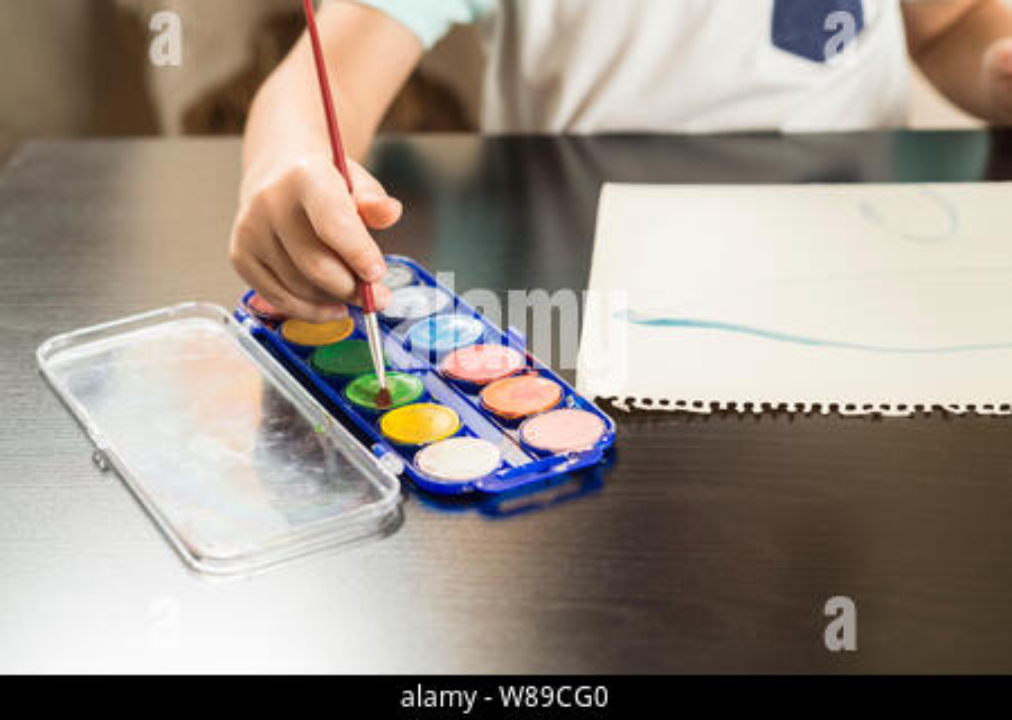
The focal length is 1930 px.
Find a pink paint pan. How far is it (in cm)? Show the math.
Location: (563, 430)
Edge pixels: (520, 433), (606, 428)
Span in pixels = √((606 − 520)² + (433 − 428)²) = 86 px
Physical span ≈ 3.0 cm
Distance from the camera = focal length × physical span ÷ span in pixels = 1930 × 3.0 ÷ 86 = 67.3 cm
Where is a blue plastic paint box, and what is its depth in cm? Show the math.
Location: (437, 388)
Edge pixels: (244, 302), (603, 460)
Span in pixels = √((603 − 244)² + (460 − 302)²) = 392 px
Physical span ≈ 14.2 cm
Distance from the camera = focal length × physical span ÷ span in pixels = 1930 × 14.2 ÷ 392 = 69.9 cm
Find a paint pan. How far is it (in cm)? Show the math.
Location: (482, 363)
Edge pixels: (439, 367), (525, 361)
Span in pixels = √((525 − 439)² + (367 − 361)²) = 86 px
Physical span ≈ 3.2 cm
Distance from the camera = focal length × physical span ÷ span in pixels = 1930 × 3.2 ÷ 86 = 71.8 cm
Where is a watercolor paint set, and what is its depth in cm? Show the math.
Location: (315, 417)
Edge pixels: (77, 417), (608, 421)
Span in pixels = √((608 − 77)² + (421 − 417)²) = 531 px
Physical span ≈ 18.9 cm
Distance from the camera = focal length × physical span ÷ span in pixels = 1930 × 18.9 ÷ 531 = 68.7 cm
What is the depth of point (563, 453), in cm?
66.2
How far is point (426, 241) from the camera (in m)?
0.85
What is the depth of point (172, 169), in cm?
95.2
